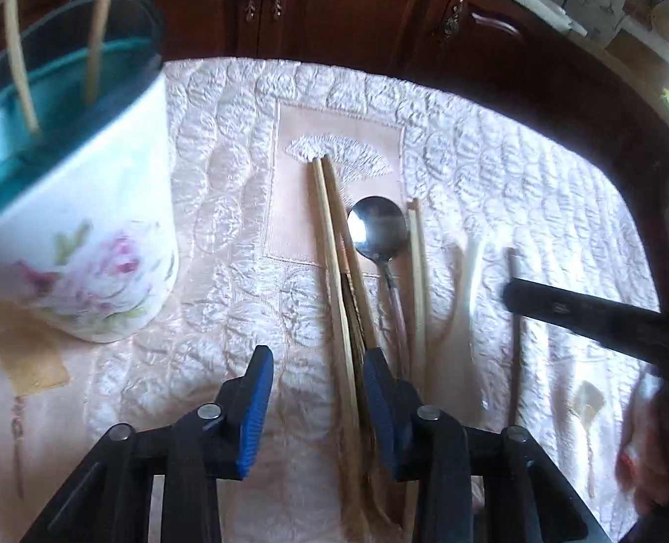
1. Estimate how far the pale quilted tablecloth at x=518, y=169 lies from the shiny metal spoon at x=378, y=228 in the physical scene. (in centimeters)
About 18.3 cm.
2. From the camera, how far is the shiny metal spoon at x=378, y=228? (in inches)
Roughly 7.4 in from the viewpoint.
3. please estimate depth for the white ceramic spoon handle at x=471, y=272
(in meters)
Around 0.201 m.
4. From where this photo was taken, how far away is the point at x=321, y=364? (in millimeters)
149 mm.
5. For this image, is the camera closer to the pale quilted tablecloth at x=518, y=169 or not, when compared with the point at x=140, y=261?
no
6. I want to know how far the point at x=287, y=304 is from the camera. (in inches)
6.4 in.
